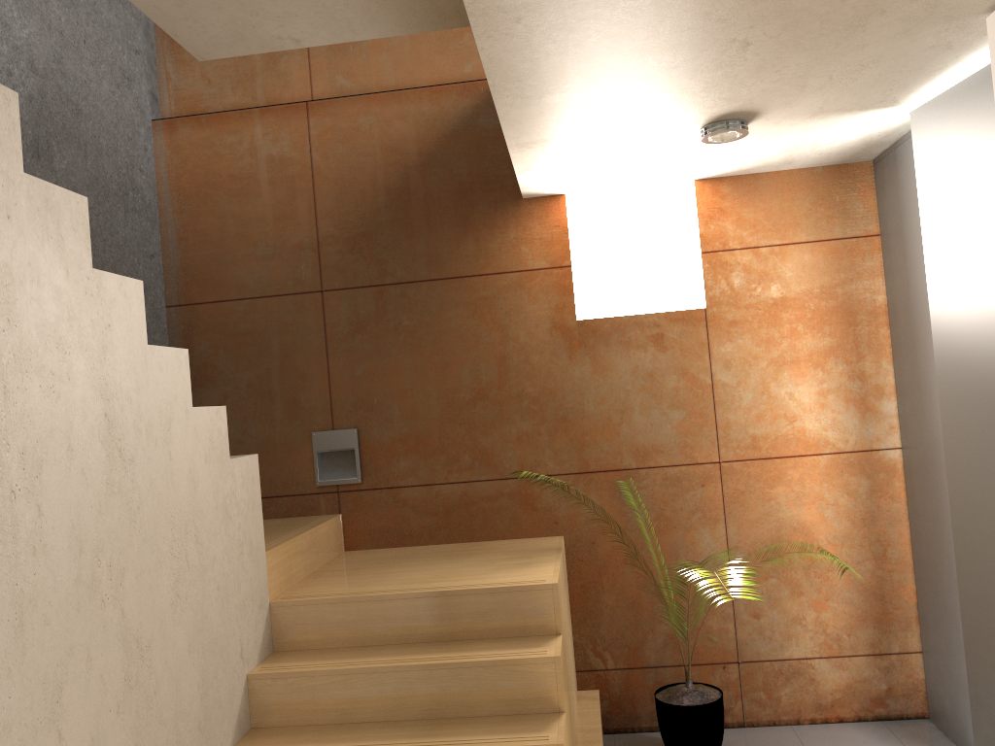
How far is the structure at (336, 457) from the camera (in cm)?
417.1
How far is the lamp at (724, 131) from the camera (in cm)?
320.7
